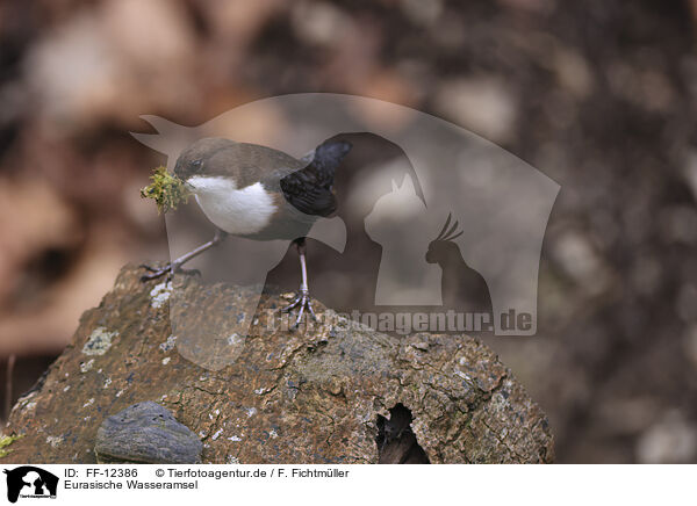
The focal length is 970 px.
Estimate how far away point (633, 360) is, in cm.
87.0
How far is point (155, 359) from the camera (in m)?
0.738
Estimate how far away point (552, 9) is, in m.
0.806
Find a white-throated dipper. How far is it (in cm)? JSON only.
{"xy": [259, 196], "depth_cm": 76.2}
